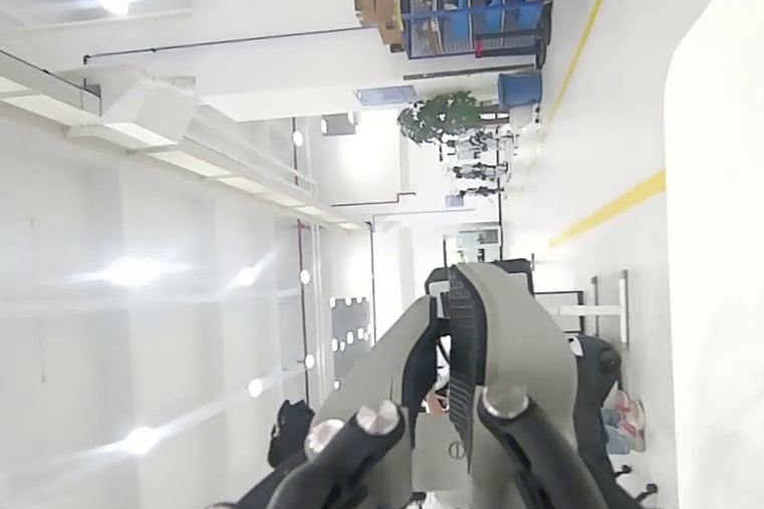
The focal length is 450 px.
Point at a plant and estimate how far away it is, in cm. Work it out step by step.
Pixel: (448, 115)
Endpoints: (403, 132), (481, 106)
Size in pixels = √((481 - 403)² + (132 - 106)²) = 82 px
Physical size ≈ 109.6 cm
Distance from the camera = focal length · physical size / size in pixels = 450 · 109.6 / 82 = 601.5 cm
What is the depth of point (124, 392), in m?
4.461
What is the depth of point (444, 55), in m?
5.082
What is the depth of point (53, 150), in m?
4.308
